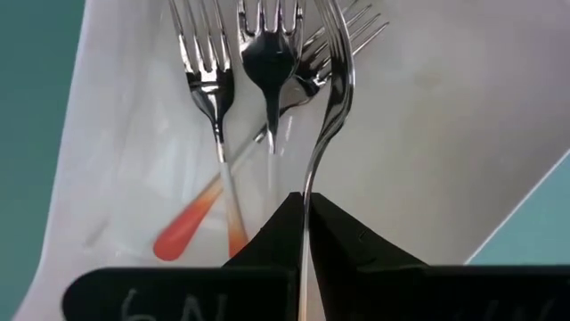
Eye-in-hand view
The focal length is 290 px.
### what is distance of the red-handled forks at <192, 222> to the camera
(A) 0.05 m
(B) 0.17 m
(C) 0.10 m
(B)

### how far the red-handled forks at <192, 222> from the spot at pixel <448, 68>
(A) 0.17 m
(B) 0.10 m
(A)

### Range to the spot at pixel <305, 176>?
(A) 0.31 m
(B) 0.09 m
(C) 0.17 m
(C)

